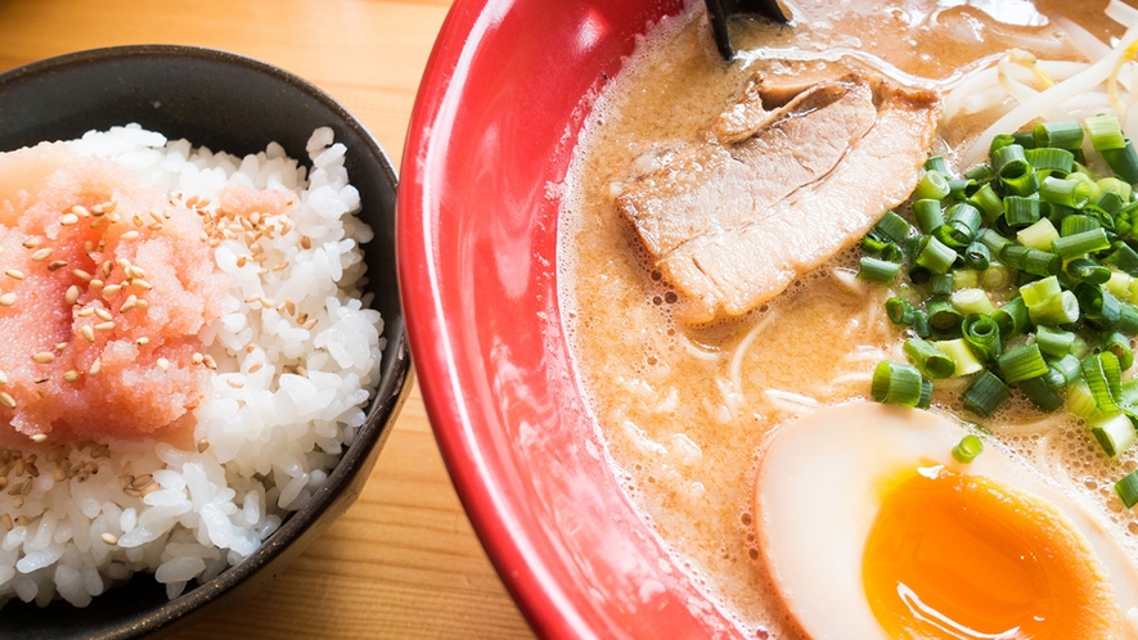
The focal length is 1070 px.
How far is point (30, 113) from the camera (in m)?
0.217
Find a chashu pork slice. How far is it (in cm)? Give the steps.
Pixel: (778, 194)
Opposite edges: (657, 261), (938, 104)
Size in the image = √((938 - 657)² + (261 - 104)²) = 322 px
True size ≈ 6.3 cm
Distance from the camera = focal length × true size / size in the image = 1070 × 6.3 / 322 = 20.9 cm
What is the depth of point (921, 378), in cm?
19.2
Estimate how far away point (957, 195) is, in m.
0.212
